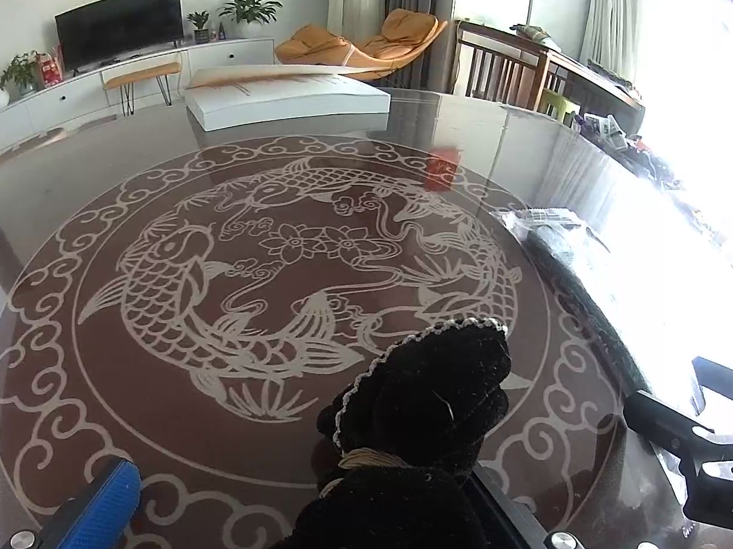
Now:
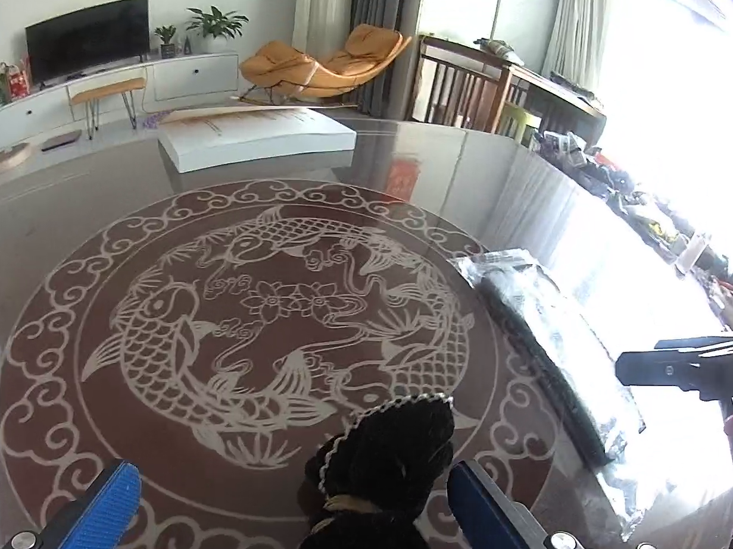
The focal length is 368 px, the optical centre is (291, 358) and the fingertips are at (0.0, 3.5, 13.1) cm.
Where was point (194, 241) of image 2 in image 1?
[214, 188]
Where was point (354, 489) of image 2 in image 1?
[379, 441]
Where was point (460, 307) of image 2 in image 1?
[506, 260]
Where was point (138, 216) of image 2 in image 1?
[159, 168]
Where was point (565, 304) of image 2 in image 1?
[618, 268]
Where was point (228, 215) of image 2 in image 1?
[253, 165]
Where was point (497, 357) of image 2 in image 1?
[548, 314]
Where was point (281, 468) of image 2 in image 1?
[292, 422]
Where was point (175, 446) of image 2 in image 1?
[169, 393]
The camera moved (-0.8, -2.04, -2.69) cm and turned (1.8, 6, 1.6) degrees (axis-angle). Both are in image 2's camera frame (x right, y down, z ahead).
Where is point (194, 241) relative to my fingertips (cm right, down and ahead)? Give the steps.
Match in image 1: (214, 188)
Lens distortion: too large to triangulate
Estimated depth ~ 24.3 cm
Right of the camera ~ -6.8 cm
Down from the camera ~ -8.2 cm
From the fingertips = (right, down, depth) - fingertips = (-6.8, -8.2, 24.3) - (0.0, 3.5, 13.1) = (-6.8, -11.7, 11.2) cm
Would the fingertips close on that exact spot? no
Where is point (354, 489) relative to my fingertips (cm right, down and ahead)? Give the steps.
Match in image 1: (379, 441)
Lens distortion: too large to triangulate
Estimated depth ~ 11.0 cm
Right of the camera ~ 2.0 cm
Down from the camera ~ 4.2 cm
From the fingertips = (right, down, depth) - fingertips = (2.0, 4.2, 11.0) - (0.0, 3.5, 13.1) = (2.0, 0.7, -2.1) cm
Would the fingertips close on that exact spot? yes
